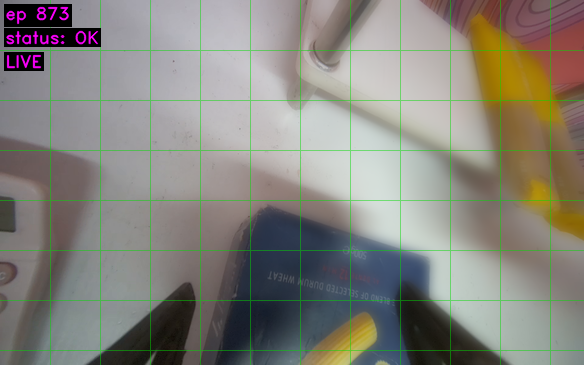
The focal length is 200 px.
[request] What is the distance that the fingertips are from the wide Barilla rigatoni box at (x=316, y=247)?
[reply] Distance from the fingertips to the wide Barilla rigatoni box at (x=316, y=247): 3.6 centimetres.
